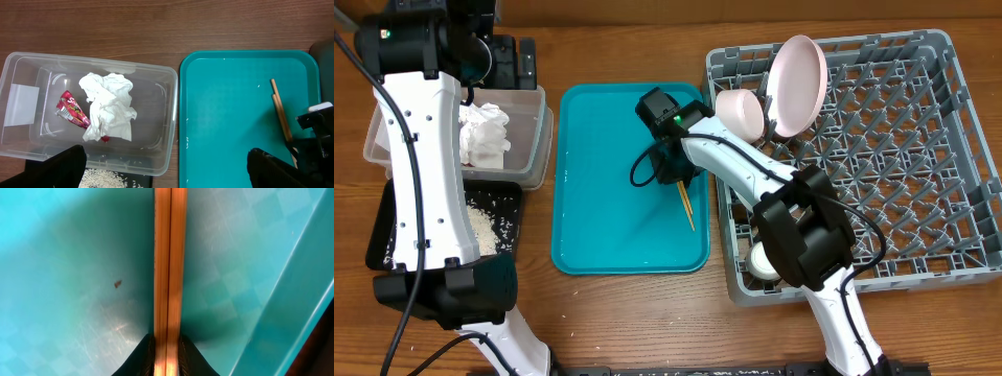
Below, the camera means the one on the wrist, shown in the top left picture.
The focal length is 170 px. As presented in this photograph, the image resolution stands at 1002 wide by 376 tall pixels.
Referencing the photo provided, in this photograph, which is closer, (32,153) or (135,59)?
(32,153)

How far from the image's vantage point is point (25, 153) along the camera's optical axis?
0.306 m

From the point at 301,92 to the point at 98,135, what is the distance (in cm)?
44.6

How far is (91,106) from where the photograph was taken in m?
0.328

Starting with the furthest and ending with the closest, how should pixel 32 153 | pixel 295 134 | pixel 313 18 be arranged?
pixel 313 18, pixel 295 134, pixel 32 153

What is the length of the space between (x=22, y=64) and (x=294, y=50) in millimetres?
576

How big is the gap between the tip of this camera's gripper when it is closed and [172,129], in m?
0.196

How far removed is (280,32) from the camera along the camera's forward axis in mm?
397

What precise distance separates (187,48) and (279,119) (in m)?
0.261

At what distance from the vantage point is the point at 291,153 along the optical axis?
34.3cm

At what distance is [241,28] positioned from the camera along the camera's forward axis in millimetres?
401

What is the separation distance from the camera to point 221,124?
0.379 metres

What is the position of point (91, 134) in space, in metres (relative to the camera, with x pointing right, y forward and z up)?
(-0.150, 0.330, -0.077)

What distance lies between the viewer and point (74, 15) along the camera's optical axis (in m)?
0.422

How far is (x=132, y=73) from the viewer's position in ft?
1.193

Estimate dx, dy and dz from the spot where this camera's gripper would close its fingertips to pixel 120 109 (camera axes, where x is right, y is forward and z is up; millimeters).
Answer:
(-96, 255, 3)

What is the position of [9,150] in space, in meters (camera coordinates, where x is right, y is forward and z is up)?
(-0.291, 0.310, -0.104)

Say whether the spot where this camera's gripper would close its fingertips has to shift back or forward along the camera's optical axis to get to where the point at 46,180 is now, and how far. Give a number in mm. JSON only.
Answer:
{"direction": "back", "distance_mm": 30}

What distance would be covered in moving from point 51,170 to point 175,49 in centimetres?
36.8

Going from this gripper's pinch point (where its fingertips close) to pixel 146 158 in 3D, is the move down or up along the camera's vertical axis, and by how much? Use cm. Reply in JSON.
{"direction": "down", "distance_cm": 10.3}

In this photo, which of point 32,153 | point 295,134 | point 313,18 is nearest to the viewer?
point 32,153

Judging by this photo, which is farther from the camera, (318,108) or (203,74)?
(203,74)

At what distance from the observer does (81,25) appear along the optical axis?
0.419 m

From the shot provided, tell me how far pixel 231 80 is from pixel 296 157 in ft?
0.637

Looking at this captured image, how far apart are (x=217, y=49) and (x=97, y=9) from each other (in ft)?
1.026

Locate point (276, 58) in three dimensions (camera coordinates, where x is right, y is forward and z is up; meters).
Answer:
(0.252, 0.388, 0.084)
